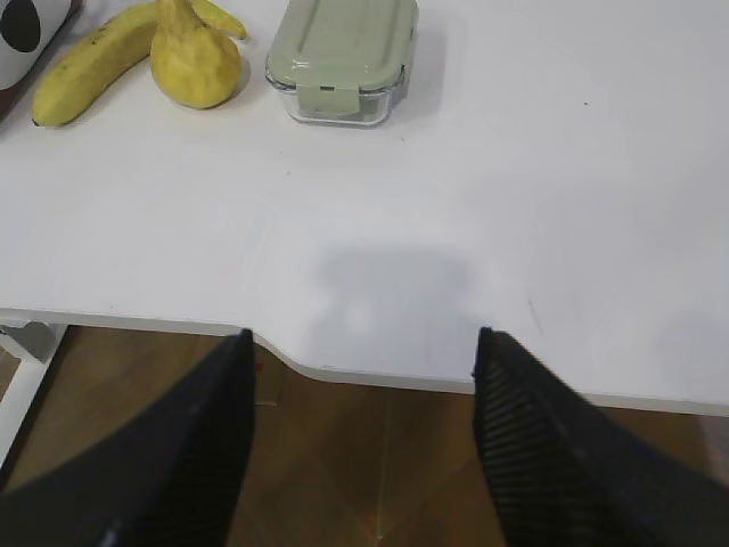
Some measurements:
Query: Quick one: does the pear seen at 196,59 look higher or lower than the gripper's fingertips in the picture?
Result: higher
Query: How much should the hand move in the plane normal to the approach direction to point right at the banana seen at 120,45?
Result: 19.2 cm left, 3.7 cm up
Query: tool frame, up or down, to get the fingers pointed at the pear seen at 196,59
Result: up
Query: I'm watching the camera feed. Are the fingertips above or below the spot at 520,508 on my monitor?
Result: above
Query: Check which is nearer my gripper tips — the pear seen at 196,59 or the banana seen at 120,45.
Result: the pear
